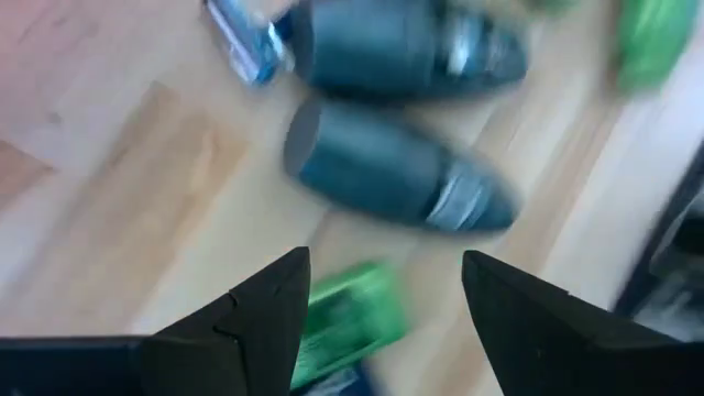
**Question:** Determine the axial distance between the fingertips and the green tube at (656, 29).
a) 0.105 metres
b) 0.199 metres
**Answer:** a

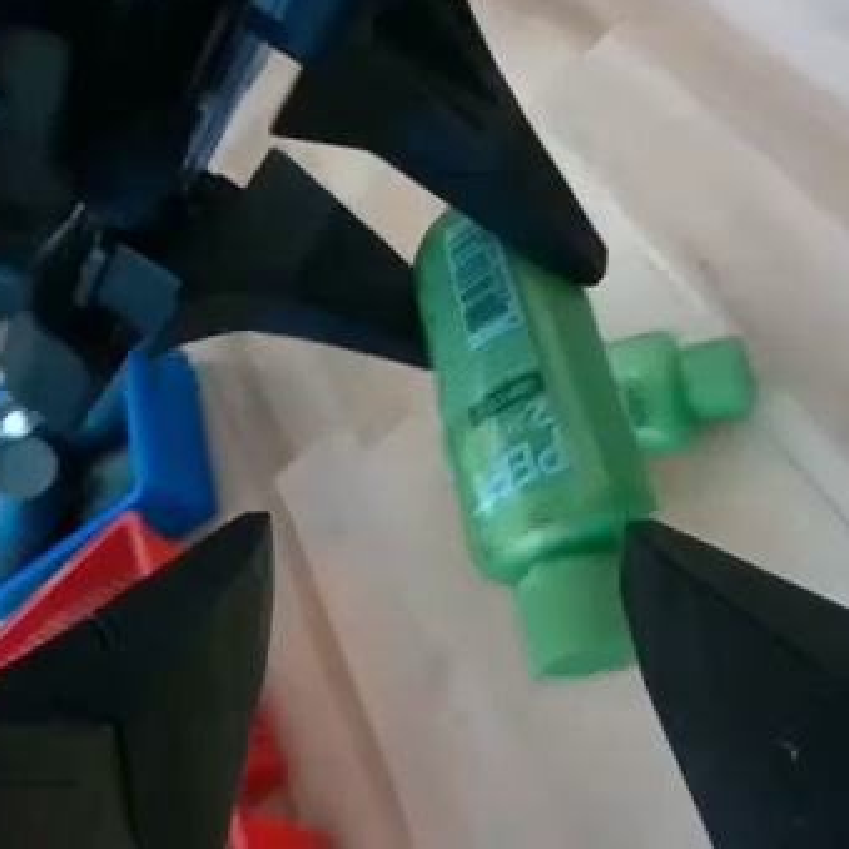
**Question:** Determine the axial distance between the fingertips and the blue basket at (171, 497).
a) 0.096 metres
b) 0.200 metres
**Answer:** b

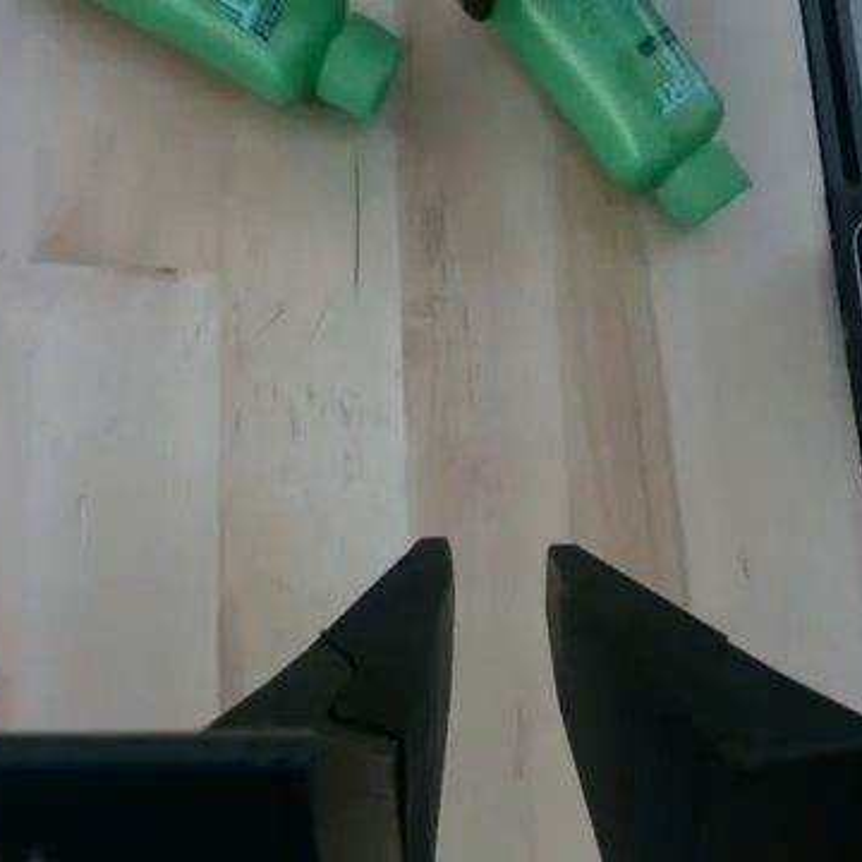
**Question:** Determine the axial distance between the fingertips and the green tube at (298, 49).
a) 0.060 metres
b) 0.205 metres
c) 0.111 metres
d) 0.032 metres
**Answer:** c

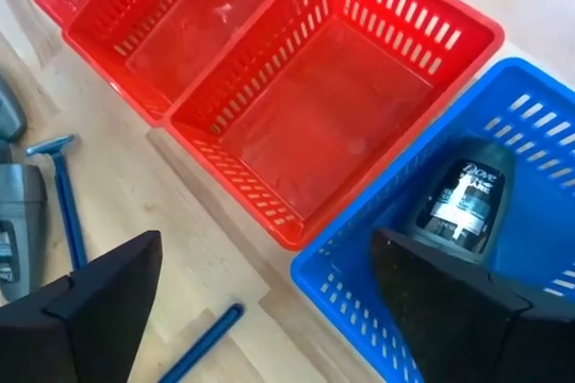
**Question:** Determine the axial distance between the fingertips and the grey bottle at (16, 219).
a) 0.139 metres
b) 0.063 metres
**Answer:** a

